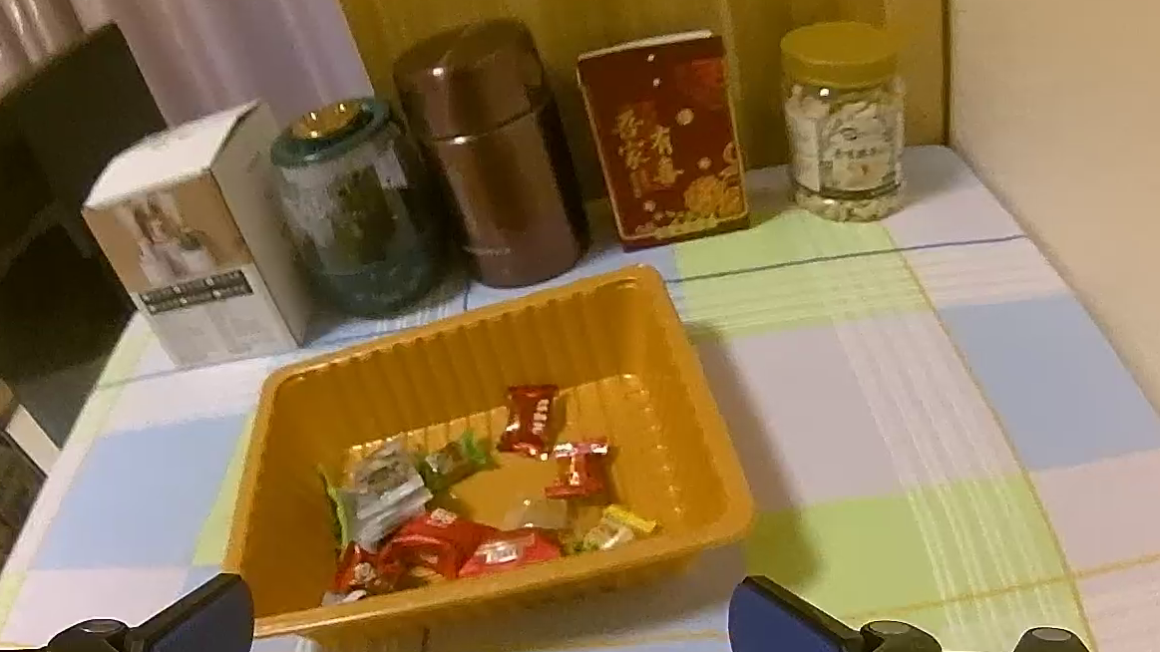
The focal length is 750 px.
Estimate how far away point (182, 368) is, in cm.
65.8
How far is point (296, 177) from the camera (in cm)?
54.1
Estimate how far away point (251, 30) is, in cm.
135.6
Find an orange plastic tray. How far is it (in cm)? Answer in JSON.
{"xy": [618, 355], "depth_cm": 49.0}
